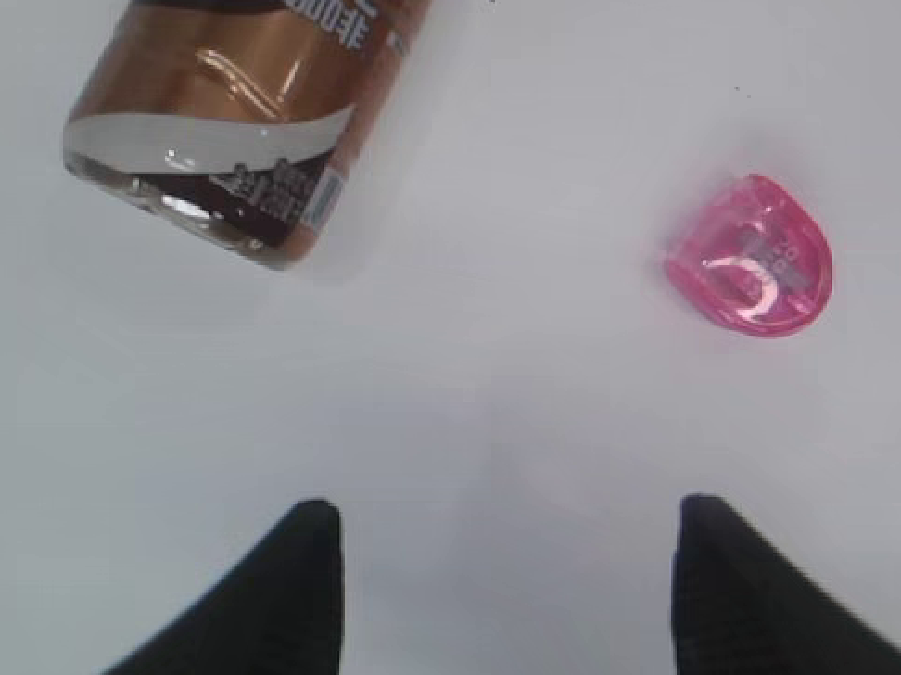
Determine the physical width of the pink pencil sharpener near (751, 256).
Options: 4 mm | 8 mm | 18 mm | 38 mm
38 mm
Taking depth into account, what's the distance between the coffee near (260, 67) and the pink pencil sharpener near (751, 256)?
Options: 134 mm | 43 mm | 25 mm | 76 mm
134 mm
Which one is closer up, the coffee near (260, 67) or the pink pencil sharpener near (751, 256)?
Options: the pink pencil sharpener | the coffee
the coffee
